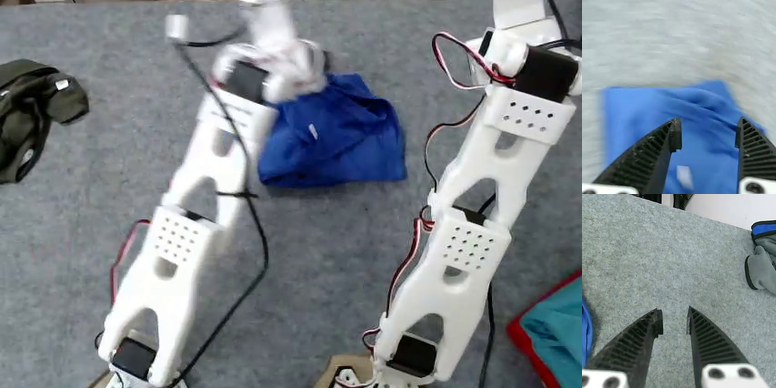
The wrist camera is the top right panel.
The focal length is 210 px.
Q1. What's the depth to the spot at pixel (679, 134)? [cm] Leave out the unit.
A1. 12.4

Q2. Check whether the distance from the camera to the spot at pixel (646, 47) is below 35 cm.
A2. yes

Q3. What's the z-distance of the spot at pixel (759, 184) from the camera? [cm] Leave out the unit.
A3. 7.4

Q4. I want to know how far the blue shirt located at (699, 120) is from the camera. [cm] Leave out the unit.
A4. 23.1

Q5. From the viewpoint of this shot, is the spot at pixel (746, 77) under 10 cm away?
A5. no

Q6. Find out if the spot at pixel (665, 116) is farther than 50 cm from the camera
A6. no

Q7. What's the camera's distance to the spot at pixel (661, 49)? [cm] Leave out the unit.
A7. 24.6

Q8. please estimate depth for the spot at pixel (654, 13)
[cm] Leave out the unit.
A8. 25.6

